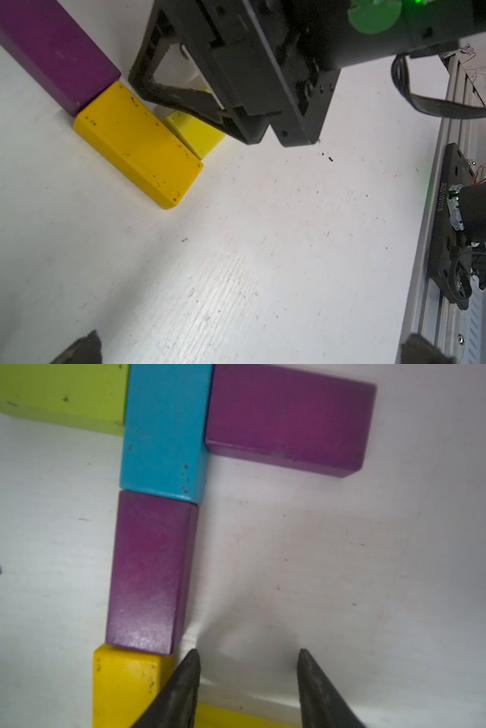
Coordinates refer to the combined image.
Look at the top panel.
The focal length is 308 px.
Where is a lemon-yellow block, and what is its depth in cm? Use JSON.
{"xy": [196, 131], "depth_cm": 17.3}
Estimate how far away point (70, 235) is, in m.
0.14
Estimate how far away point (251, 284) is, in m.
0.19
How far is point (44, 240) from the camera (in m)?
0.13
